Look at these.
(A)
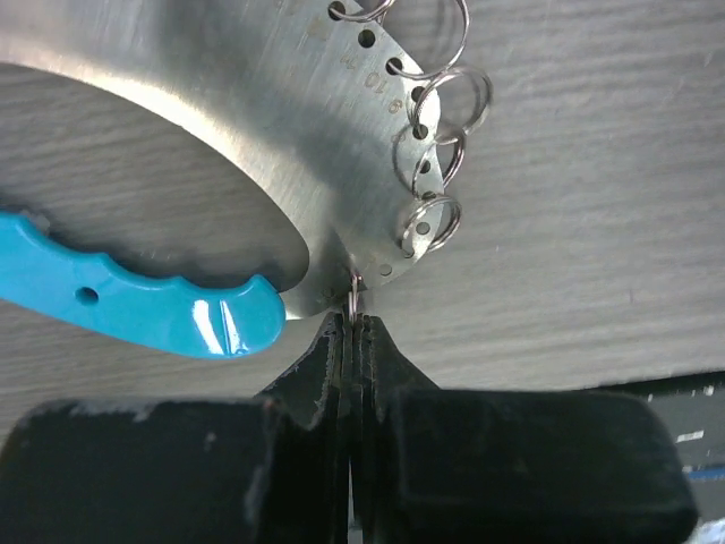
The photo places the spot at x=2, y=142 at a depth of 0.121 m.
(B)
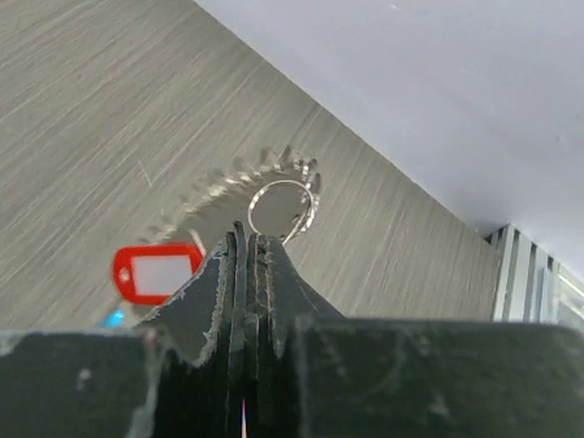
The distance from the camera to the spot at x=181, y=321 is 0.082 m.
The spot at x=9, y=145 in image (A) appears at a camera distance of 0.121 m.
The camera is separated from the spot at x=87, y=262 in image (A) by 0.130 m.
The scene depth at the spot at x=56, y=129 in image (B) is 0.433 m.
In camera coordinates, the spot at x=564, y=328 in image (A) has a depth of 0.170 m.
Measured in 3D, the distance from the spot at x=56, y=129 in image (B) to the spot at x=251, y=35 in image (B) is 0.291 m.
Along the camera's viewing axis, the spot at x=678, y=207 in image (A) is 0.149 m out.
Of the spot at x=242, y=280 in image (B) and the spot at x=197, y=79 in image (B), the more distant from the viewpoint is the spot at x=197, y=79 in image (B).
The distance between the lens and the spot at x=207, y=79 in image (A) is 0.114 m.
